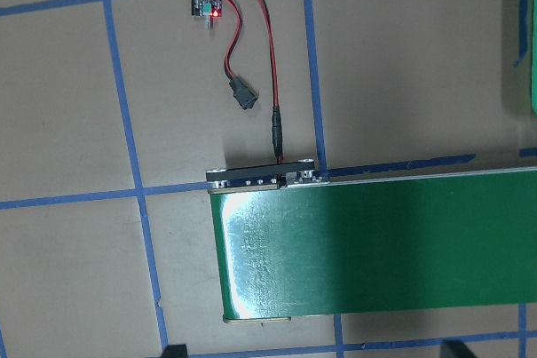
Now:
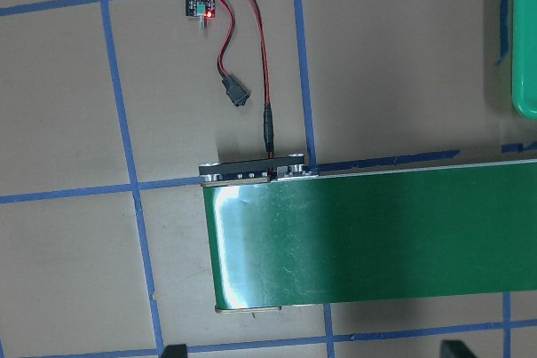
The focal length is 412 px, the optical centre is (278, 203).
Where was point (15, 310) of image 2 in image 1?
[19, 317]
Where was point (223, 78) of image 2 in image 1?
[230, 80]
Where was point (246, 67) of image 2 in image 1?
[254, 68]
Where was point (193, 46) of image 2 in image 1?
[199, 47]
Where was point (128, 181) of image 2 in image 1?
[133, 186]
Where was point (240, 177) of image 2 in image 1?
[248, 183]
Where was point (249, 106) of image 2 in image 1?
[257, 108]
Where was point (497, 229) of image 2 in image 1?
[515, 238]
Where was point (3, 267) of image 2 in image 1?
[6, 274]
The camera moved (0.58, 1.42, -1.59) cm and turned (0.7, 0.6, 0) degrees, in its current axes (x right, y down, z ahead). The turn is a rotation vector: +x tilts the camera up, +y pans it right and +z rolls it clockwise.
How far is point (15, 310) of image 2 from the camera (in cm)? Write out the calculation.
In image 1: (19, 317)
Lens distortion: small
Without the rotation = (19, 317) rotated by (-0.7, -0.6, 0) degrees = (12, 323)
Shift in y = 323 - 310 = 13 px
Pixels from centre = 323 - 203 = 120 px
Depth = (focal length · move down - pixels from centre · move ahead) / shift = (412 · 1.42 - 120 · (-1.59)) / 13 = (585.04 - (-190.8)) / 13 = 775.84 / 13 = 59.7 cm
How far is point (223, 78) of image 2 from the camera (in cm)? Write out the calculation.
In image 1: (230, 80)
Lens distortion: small
Without the rotation = (230, 80) rotated by (-0.7, -0.6, 0) degrees = (226, 85)
Shift in y = 85 - 78 = 7 px, too small to triangulate
Depth by eye ≈ 51.5 cm
